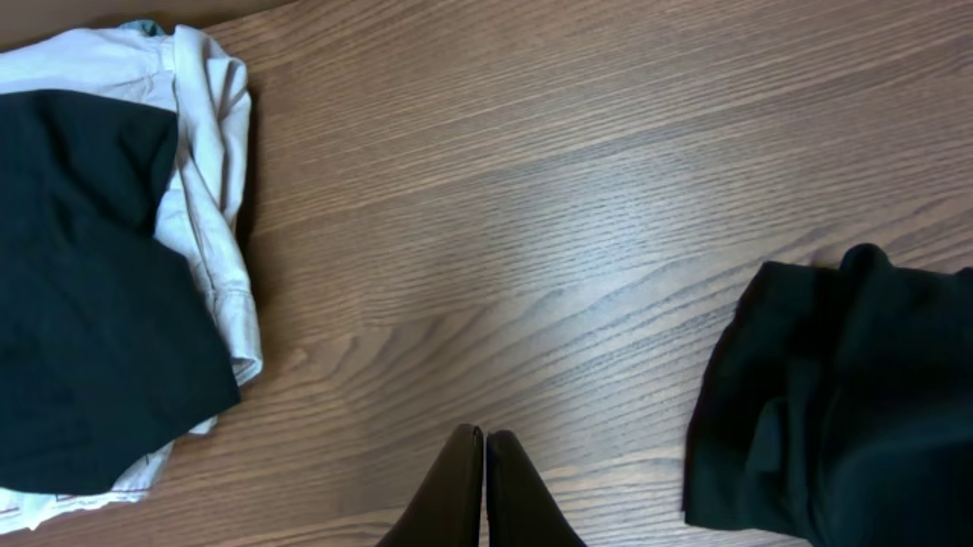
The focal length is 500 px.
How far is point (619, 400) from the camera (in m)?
0.33
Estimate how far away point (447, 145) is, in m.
0.35
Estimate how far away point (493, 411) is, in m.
0.34
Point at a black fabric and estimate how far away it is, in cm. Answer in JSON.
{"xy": [116, 373], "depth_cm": 23.3}
